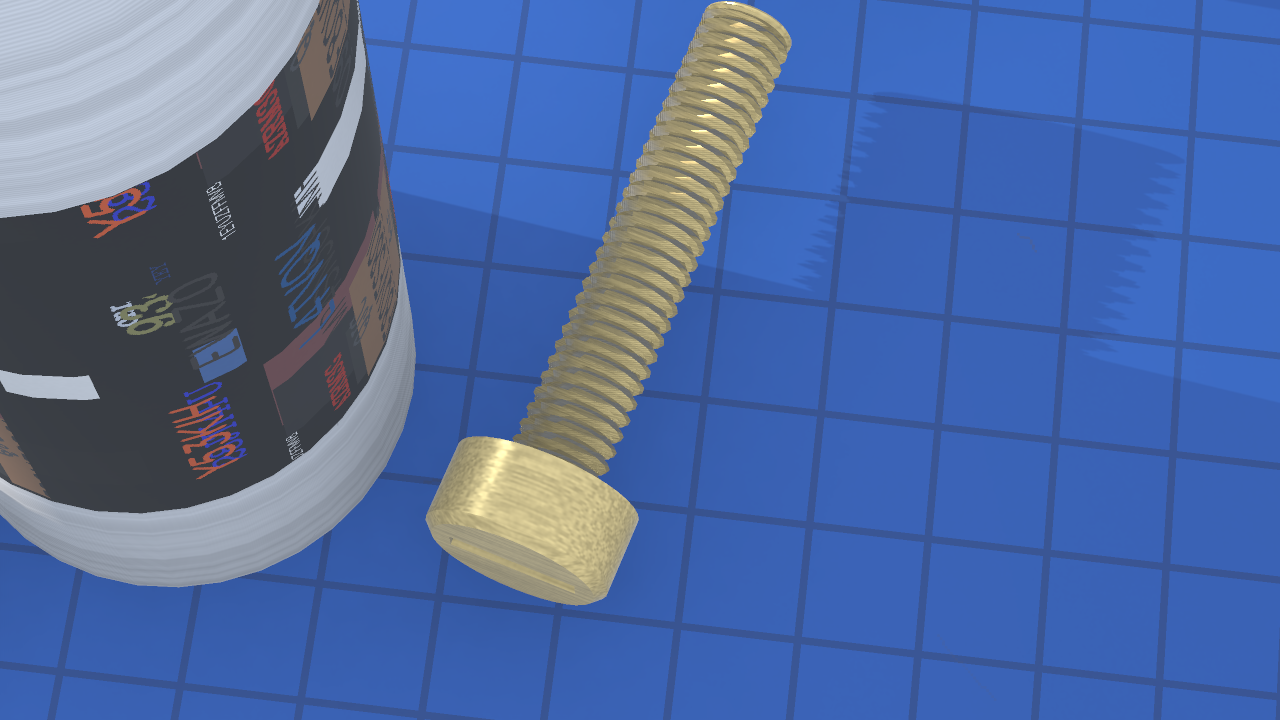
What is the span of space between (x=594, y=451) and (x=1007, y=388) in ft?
0.235

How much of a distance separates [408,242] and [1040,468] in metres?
0.110

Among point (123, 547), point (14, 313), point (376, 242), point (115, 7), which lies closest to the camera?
point (115, 7)

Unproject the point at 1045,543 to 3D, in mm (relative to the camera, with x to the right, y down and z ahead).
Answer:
(65, 29, 470)

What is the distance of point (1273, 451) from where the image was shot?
1.559 feet

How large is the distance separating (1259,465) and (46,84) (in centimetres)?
24.3

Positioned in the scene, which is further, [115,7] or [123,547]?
[123,547]

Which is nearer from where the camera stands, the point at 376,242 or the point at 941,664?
the point at 376,242

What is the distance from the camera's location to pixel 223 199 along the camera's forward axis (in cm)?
34.2

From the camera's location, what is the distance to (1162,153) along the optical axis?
0.493 m

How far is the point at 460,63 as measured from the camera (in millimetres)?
498

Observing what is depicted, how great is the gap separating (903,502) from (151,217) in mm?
173

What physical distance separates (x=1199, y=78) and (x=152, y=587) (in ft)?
0.637

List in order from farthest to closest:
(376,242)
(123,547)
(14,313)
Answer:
(123,547) → (376,242) → (14,313)

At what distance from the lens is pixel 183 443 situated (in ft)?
1.323

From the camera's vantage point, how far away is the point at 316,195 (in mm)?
366

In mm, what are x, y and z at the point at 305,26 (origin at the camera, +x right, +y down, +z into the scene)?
(-38, -38, 332)

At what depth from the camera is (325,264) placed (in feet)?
1.263

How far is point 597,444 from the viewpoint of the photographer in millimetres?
455

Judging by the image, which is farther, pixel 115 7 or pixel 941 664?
pixel 941 664

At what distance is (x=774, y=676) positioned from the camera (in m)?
0.462

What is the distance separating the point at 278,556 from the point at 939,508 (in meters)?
0.106

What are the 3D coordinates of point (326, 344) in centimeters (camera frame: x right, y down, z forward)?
(-4.3, -0.2, 40.5)
